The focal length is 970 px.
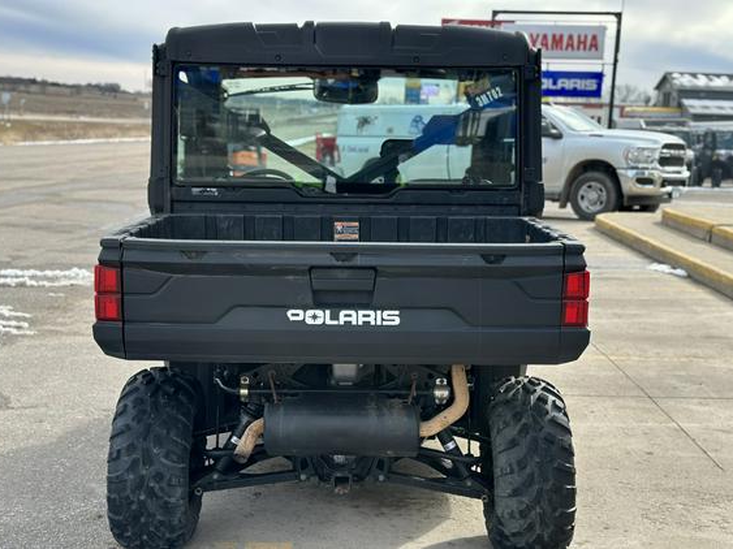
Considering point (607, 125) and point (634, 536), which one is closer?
point (634, 536)

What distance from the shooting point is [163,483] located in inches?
153

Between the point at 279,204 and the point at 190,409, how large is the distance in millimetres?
1316

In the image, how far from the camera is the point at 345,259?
3.58 meters

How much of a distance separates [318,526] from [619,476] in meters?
1.69

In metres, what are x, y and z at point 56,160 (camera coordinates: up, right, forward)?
(3.88, -10.55, 33.12)

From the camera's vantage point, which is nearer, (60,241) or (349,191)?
(349,191)

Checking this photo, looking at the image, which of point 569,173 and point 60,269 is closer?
point 60,269

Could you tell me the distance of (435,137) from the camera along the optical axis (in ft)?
16.4

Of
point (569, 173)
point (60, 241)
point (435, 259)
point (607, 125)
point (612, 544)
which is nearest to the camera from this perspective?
point (435, 259)

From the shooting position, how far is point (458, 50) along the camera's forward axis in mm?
4671

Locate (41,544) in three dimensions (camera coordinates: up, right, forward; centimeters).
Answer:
(-116, -139, 416)

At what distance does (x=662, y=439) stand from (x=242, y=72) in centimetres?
320

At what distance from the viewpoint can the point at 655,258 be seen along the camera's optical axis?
12.6m

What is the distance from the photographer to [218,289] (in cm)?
359

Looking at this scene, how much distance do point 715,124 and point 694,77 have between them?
27902mm

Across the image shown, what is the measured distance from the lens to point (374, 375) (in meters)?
4.24

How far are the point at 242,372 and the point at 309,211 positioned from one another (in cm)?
109

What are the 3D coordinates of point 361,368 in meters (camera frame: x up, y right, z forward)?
(-0.40, -0.02, 4.14)

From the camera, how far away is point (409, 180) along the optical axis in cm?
499

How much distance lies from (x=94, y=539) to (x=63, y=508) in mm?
397

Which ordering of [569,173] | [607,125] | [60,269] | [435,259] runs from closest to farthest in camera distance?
[435,259] → [60,269] → [569,173] → [607,125]

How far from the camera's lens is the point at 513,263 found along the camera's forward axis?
11.7 feet
